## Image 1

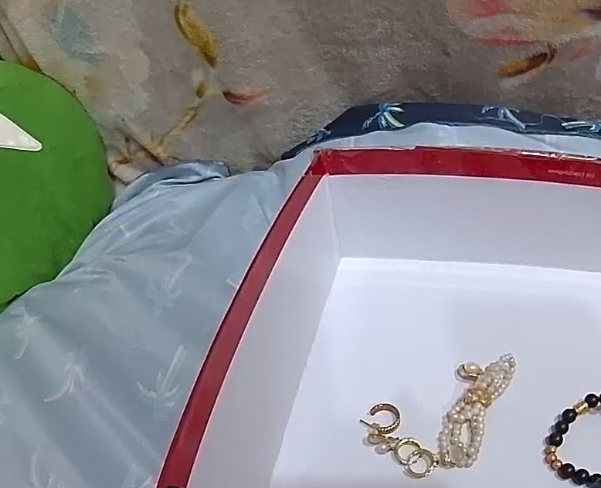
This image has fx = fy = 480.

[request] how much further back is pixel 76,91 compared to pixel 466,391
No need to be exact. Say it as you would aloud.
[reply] twenty-four centimetres
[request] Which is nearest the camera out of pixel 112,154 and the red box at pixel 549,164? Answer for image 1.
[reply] the red box at pixel 549,164
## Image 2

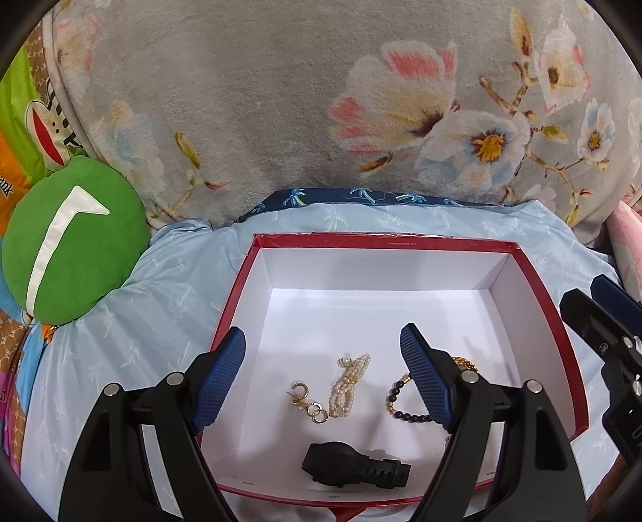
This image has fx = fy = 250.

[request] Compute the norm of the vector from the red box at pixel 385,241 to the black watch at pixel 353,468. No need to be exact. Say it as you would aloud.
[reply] twenty-two centimetres
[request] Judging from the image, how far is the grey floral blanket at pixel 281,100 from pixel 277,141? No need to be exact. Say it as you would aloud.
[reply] six centimetres
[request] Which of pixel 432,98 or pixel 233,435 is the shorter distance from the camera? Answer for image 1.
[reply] pixel 233,435
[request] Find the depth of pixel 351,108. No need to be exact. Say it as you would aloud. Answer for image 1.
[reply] forty-four centimetres
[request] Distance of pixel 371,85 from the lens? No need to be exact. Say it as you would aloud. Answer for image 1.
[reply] forty-three centimetres
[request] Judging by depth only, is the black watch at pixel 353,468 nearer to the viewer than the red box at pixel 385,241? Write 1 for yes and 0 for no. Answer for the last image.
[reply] 1
